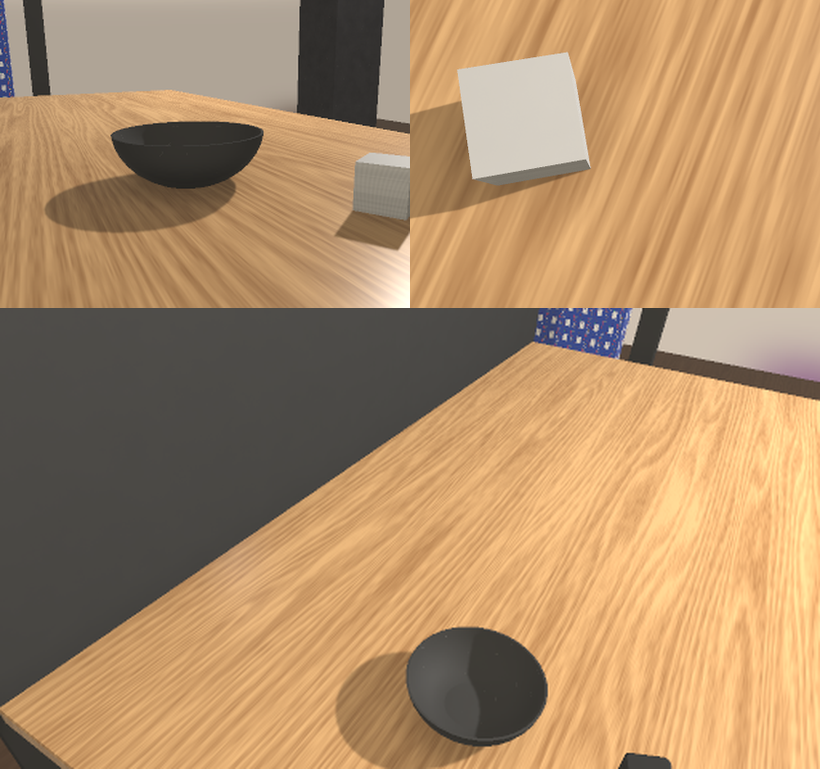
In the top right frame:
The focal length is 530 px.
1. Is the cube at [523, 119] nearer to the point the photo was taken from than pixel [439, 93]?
yes
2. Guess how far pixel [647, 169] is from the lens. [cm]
around 27.1 cm
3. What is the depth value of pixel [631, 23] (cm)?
around 28.0 cm
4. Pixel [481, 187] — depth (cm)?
around 27.0 cm
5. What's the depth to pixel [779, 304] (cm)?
around 26.4 cm
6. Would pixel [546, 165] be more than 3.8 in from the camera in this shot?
yes
